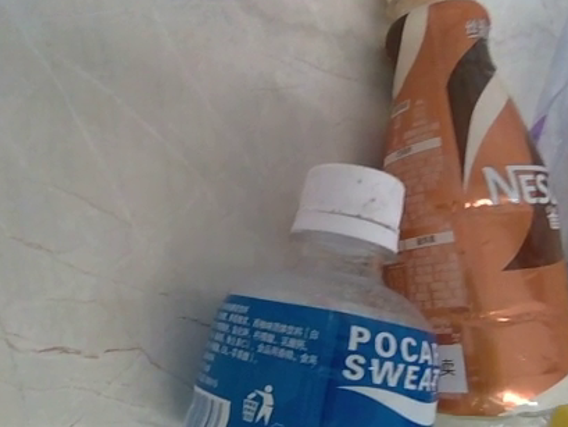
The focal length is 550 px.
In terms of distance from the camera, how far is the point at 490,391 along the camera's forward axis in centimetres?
15.7

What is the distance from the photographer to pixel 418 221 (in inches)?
6.82

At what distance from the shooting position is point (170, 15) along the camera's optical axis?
16.9 centimetres

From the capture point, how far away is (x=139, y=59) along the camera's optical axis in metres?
0.16

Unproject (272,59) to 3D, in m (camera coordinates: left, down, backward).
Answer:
(0.004, -0.053, -0.189)

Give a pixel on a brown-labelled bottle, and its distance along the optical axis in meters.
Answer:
[470,213], 0.166 meters

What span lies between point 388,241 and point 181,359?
72mm

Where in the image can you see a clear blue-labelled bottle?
[310,408]

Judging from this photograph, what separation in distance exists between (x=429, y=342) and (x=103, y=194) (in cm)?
9.8

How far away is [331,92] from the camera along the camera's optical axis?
20.2cm

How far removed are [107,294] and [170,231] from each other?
2.6 cm

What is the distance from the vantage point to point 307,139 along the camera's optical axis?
0.20 meters

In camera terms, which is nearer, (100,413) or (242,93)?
(100,413)

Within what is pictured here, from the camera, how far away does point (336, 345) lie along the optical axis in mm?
127

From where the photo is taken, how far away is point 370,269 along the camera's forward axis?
152 millimetres

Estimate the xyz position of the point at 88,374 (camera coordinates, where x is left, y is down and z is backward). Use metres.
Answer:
(0.055, 0.045, -0.149)

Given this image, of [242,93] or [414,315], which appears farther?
[242,93]

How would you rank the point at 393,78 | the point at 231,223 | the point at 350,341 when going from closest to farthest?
the point at 350,341
the point at 231,223
the point at 393,78

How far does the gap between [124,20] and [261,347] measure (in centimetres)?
10.3
